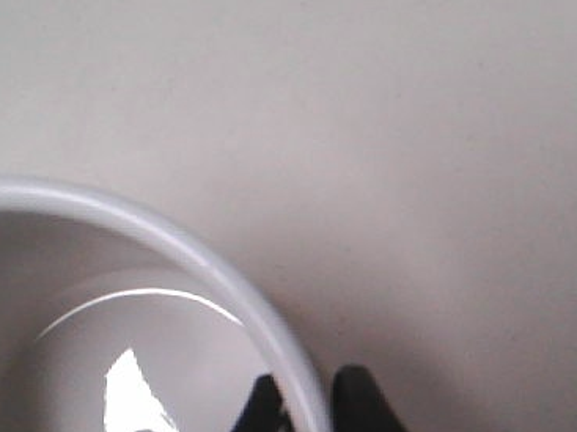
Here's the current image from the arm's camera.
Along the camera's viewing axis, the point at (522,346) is 188 mm out.
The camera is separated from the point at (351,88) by 197 mm.
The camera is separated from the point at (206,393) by 175 mm.
